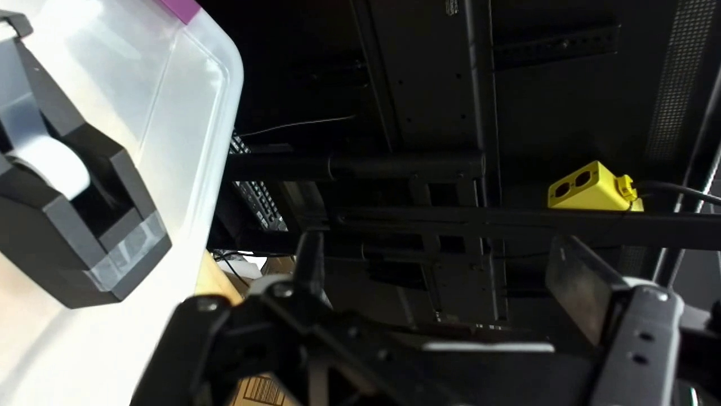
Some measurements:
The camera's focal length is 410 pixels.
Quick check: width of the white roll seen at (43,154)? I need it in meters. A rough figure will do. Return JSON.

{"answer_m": 0.02}

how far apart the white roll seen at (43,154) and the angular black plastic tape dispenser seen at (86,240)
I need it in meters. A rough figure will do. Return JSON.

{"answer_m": 0.05}

